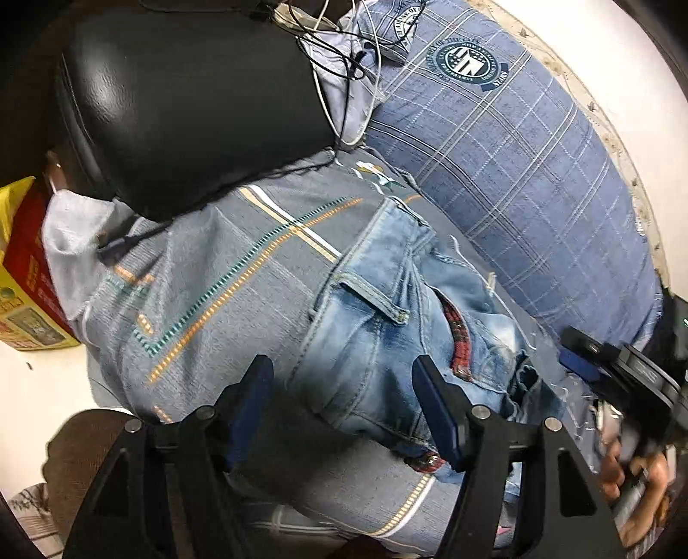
depth at the point at (x=323, y=171)	330mm.
camera range to the point at (x=403, y=196)	417mm.
depth reading for the point at (x=525, y=254)	465mm.
the point at (x=434, y=80) camera depth	368mm.
the point at (x=449, y=482) camera range	194mm.
